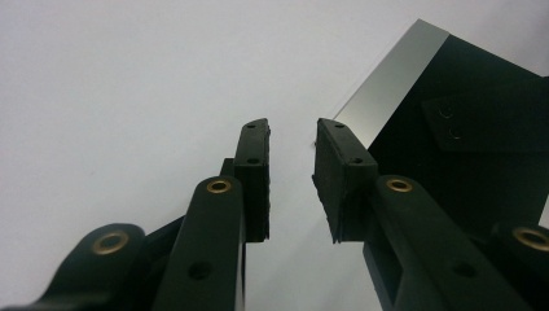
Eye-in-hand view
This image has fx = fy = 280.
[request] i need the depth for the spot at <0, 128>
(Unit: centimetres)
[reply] It's roughly 18.0 centimetres from the lens.
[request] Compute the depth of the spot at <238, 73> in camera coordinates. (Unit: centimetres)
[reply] 21.0 centimetres, roughly.
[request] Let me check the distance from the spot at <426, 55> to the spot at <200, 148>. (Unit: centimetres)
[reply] Somewhere around 19.1 centimetres.
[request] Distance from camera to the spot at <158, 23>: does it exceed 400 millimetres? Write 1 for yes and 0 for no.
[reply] 0
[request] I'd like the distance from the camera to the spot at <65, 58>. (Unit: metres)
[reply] Roughly 0.210 metres from the viewpoint.
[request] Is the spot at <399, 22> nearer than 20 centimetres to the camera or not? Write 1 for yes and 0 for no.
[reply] 0
